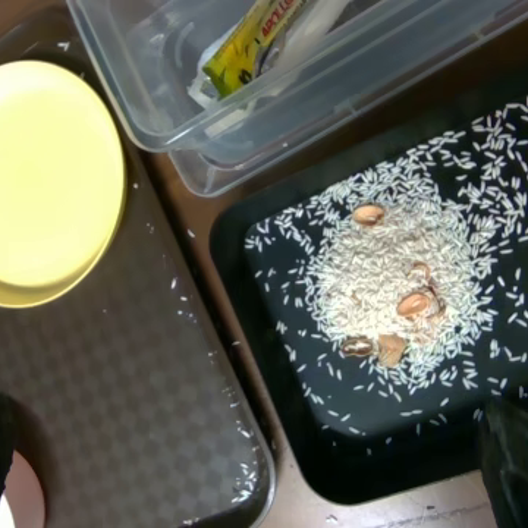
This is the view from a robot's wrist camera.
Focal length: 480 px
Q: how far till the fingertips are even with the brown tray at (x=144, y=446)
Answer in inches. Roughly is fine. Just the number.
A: 7
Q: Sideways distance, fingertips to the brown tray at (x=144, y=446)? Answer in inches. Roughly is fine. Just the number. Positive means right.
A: -3
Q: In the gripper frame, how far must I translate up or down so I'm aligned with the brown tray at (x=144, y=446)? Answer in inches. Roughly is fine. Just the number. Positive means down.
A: 8
